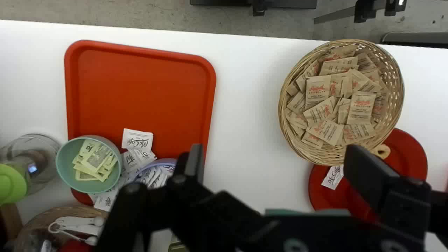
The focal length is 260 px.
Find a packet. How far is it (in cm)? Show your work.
Pixel: (363, 99)
Edge pixels: (358, 124), (365, 92)
Size in pixels = √((365 - 358)² + (124 - 92)²) = 33 px
True size ≈ 6.2 cm
Depth = focal length · true size / size in pixels = 260 · 6.2 / 33 = 48.8 cm
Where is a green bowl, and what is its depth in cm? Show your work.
Pixel: (95, 186)
Edge pixels: (57, 170), (121, 158)
Size in pixels = √((121 - 57)² + (170 - 158)²) = 65 px
True size ≈ 12.5 cm
Depth = focal length · true size / size in pixels = 260 · 12.5 / 65 = 50.0 cm
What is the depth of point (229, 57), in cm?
48.8
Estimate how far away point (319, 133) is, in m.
0.51
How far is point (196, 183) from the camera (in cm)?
11.4
